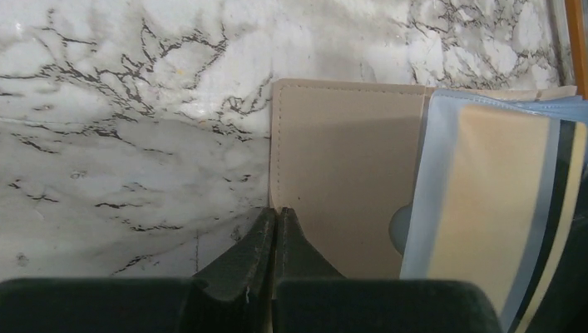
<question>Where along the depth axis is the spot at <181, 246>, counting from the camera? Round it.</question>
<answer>Roughly 13 cm from the viewpoint.</answer>
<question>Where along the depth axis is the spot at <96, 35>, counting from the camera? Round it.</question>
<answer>Roughly 10 cm from the viewpoint.</answer>
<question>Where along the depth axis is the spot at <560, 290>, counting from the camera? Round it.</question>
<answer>Roughly 12 cm from the viewpoint.</answer>
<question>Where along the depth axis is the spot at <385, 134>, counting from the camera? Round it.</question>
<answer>Roughly 14 cm from the viewpoint.</answer>
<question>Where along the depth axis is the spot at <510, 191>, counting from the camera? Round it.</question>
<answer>Roughly 10 cm from the viewpoint.</answer>
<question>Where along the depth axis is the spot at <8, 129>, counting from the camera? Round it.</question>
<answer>Roughly 9 cm from the viewpoint.</answer>
